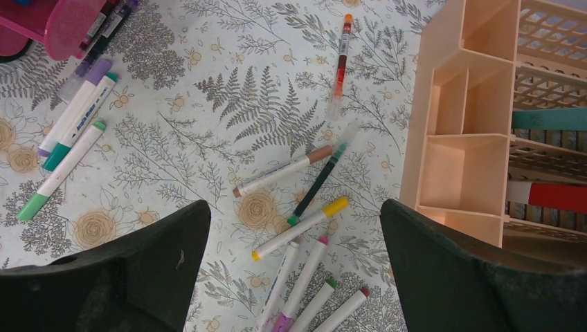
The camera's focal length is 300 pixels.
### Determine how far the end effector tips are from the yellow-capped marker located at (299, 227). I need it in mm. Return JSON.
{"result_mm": 189}

